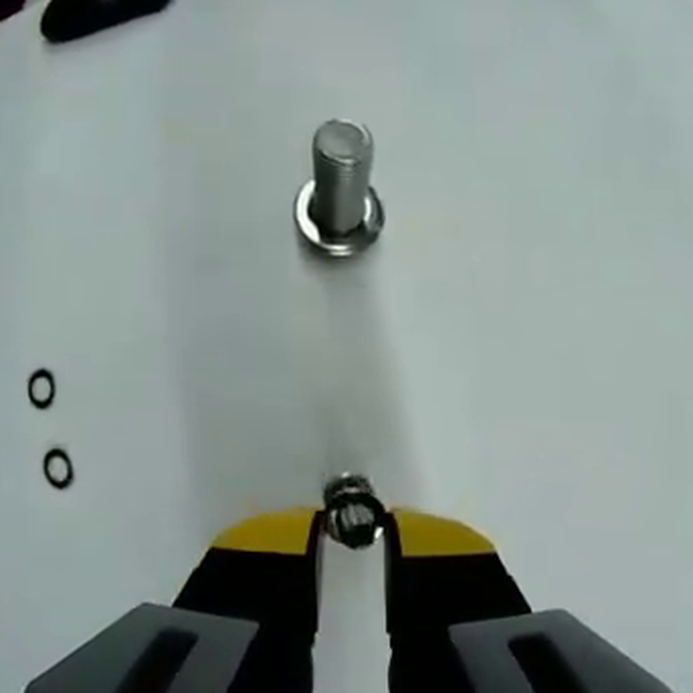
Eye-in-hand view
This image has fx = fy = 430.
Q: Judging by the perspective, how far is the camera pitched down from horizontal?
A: 80 deg
